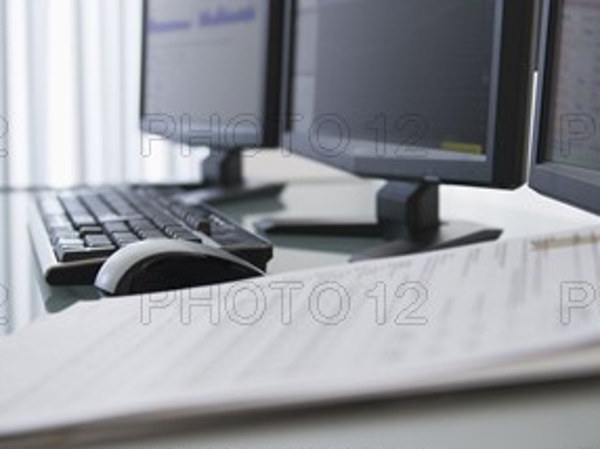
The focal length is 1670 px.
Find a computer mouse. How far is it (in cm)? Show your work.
Position in the image: (168, 267)
Endpoints: (97, 271), (261, 269)
Apparent size = sqrt((261 - 97)^2 + (271 - 269)^2) = 164 px
Real size ≈ 9.4 cm
Distance = focal length * real size / apparent size = 1670 * 9.4 / 164 = 95.7 cm
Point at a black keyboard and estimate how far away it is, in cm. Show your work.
Position in the image: (126, 223)
Endpoints: (32, 229), (269, 242)
Apparent size = sqrt((269 - 32)^2 + (242 - 229)^2) = 237 px
Real size ≈ 17.0 cm
Distance = focal length * real size / apparent size = 1670 * 17.0 / 237 = 119.8 cm
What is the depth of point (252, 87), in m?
1.485
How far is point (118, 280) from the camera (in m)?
0.945
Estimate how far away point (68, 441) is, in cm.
64.7
